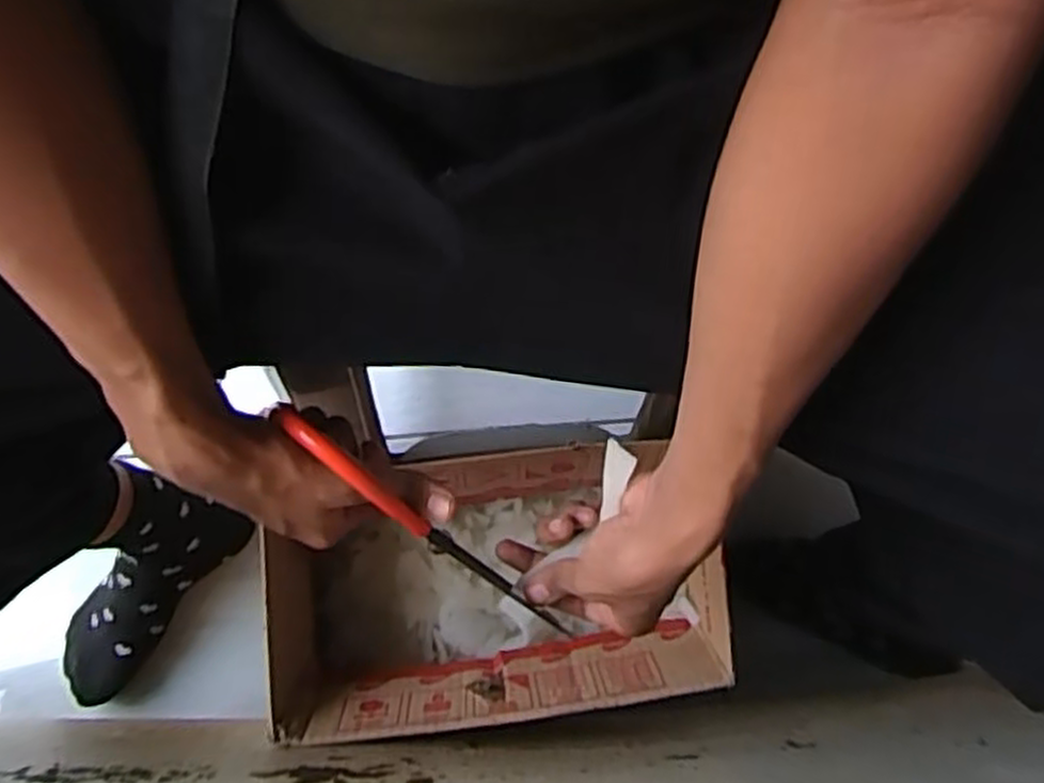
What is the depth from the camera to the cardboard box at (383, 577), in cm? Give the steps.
Edges: (263, 616), (723, 565)
Physical size parallel to the image plane ≈ 34.9 cm
Apparent size = sqrt((723 - 263)^2 + (616 - 565)^2) = 463 px
Focal length ≈ 840 px
Depth = focal length * physical size / apparent size = 840 * 34.9 / 463 = 63.3 cm
